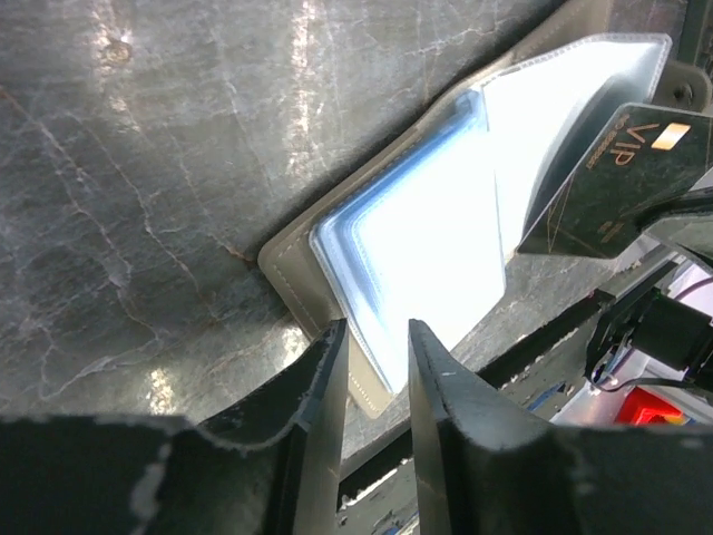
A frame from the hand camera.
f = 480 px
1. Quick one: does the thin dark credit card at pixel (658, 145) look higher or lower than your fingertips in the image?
Higher.
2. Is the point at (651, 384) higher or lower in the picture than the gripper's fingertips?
Lower.
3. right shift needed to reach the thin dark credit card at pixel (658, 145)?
Yes.
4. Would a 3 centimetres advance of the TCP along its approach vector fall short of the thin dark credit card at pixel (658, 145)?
Yes.
